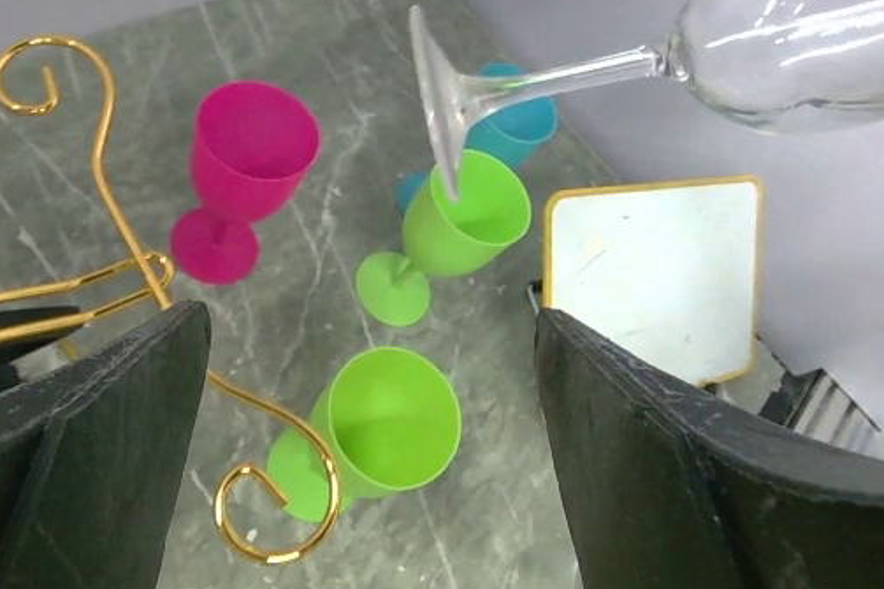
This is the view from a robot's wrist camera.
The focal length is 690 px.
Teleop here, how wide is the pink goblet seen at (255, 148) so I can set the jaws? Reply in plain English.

My estimate is 70 mm.

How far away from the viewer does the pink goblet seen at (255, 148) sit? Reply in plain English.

Around 518 mm.

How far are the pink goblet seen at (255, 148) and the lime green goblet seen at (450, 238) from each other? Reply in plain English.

Approximately 161 mm.

